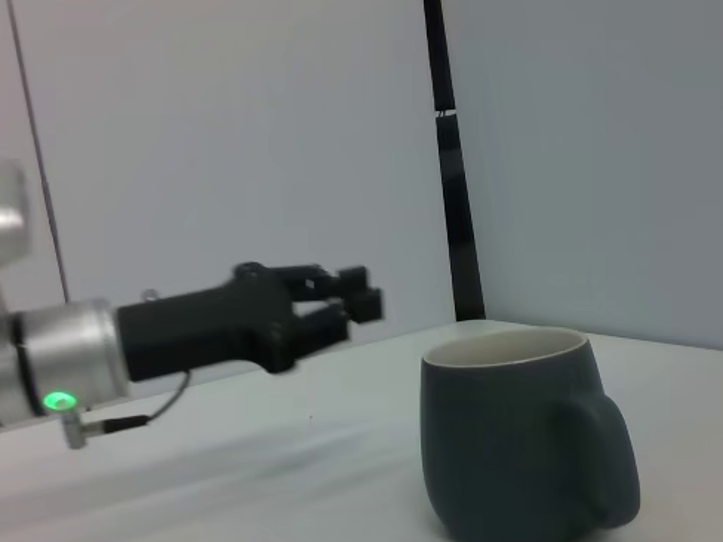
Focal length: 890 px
I'd like the distance from the camera to the spot at pixel (577, 443). (Unit: cm) A rough figure will do.
39
distance camera the spot at pixel (214, 440)
(Unit: cm) A rough figure will do.
67
Estimate how far the spot at pixel (214, 440) lies from the spot at pixel (520, 353) in the physical scene. (Unit: cm) A rough figure will do.
30
camera to the spot at pixel (520, 353) distance pls
(Unit: cm) A rough figure will do.
46
Estimate the distance that separates the spot at pixel (273, 37) and the spot at pixel (443, 34). (Unit: cm) A rough figure will do.
20
For the log: distance between the spot at pixel (485, 313) and the spot at pixel (577, 443), in cm? A rough figure will do.
63
